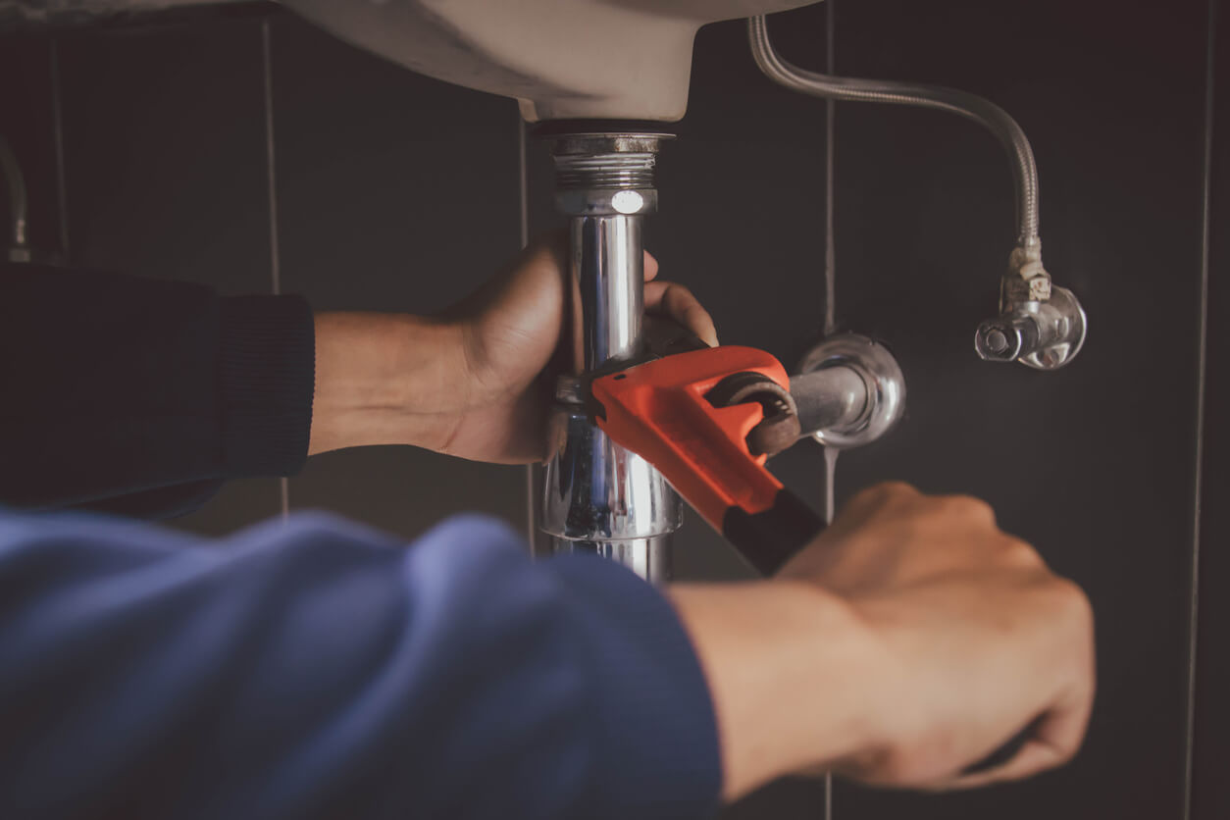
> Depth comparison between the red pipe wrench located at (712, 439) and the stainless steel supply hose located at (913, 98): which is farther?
stainless steel supply hose
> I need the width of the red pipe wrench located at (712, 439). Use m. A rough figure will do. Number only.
0.07
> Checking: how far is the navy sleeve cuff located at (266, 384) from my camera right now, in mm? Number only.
718
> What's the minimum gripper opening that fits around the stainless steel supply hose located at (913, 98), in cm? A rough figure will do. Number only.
1
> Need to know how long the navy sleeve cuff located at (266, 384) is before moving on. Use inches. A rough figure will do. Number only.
3
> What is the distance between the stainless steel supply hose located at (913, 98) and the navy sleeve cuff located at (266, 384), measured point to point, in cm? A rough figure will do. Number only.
35
